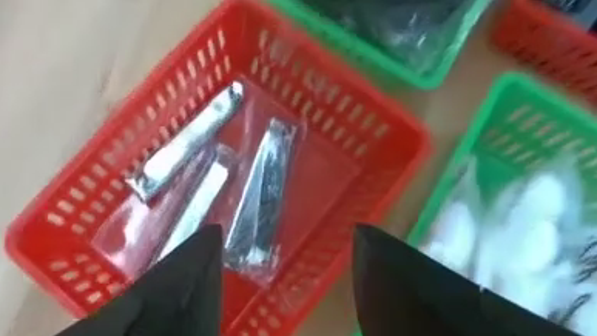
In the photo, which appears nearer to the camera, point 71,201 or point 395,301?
point 395,301

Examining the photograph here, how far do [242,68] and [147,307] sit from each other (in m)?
0.213

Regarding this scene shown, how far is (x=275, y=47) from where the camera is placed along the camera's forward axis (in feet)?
0.776

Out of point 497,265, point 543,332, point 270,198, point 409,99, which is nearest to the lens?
point 543,332

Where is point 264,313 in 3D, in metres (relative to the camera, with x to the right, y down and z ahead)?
(-0.016, 0.067, 0.230)

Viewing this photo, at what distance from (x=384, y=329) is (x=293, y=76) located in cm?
17.4

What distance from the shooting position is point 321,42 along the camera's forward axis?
9.24 inches

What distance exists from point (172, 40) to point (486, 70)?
0.591 feet

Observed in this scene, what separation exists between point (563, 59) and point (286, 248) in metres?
0.173

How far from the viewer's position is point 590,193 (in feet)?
0.865

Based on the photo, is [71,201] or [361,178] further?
[361,178]

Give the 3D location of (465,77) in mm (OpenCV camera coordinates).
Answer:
(94, -52, 294)

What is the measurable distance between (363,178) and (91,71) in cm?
15.9

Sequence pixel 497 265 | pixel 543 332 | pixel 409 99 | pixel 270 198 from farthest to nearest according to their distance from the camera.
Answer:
pixel 409 99
pixel 270 198
pixel 497 265
pixel 543 332

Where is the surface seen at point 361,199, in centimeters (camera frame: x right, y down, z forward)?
(2.9, 1.5, 23.9)

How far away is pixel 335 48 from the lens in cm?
23.9

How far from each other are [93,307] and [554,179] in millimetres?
188

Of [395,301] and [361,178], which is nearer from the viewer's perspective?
[395,301]

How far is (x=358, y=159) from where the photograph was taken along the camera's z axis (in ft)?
0.873

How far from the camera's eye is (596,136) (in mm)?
235

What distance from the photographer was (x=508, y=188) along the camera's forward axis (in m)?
0.207

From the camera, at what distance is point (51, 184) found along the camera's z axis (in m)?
0.196

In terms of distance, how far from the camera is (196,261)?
0.083 metres
